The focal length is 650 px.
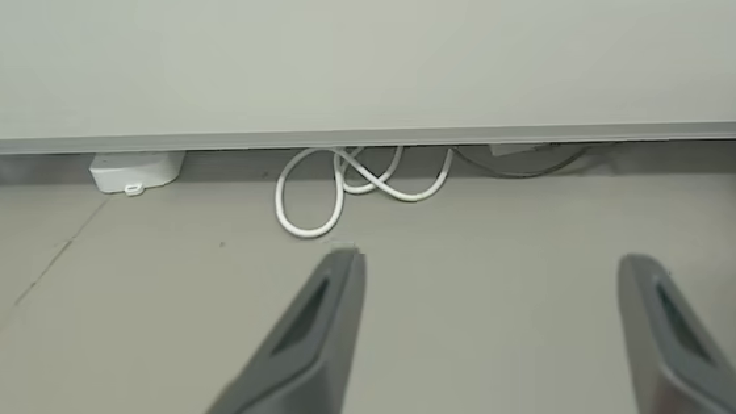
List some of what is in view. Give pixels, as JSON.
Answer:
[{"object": "looped white cable", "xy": [355, 188]}]

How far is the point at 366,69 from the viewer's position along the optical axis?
0.643 m

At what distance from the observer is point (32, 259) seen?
759 mm

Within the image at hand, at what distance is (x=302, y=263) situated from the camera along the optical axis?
2.205 feet

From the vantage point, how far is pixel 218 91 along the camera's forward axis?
0.699 metres

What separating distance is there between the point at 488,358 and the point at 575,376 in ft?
0.249

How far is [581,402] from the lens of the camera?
0.484 meters

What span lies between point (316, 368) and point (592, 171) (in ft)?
2.194

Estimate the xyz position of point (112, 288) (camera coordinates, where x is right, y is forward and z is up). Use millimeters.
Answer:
(-253, 698, -83)

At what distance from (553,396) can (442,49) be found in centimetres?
33.3

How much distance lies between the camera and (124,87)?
0.722 meters

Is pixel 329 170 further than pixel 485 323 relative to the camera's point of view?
Yes

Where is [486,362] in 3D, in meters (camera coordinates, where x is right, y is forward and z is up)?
(0.100, 0.536, -0.133)

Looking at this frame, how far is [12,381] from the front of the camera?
2.060ft

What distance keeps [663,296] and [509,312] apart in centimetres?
50.0

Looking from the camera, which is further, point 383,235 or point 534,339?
point 383,235

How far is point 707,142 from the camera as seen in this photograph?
2.267 ft

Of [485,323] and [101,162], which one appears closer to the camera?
[485,323]
